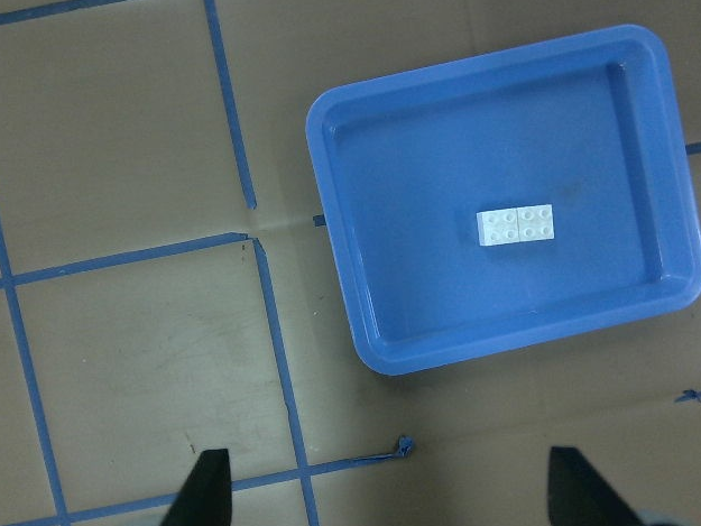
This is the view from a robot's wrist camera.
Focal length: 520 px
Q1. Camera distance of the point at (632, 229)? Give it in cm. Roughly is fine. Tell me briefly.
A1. 50 cm, roughly.

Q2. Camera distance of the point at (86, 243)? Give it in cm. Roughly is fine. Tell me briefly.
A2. 50 cm, roughly.

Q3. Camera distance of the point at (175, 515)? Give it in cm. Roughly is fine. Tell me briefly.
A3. 11 cm, roughly.

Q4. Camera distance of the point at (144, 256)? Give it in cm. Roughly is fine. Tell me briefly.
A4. 50 cm, roughly.

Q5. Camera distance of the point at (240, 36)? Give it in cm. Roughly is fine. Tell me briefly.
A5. 49 cm, roughly.

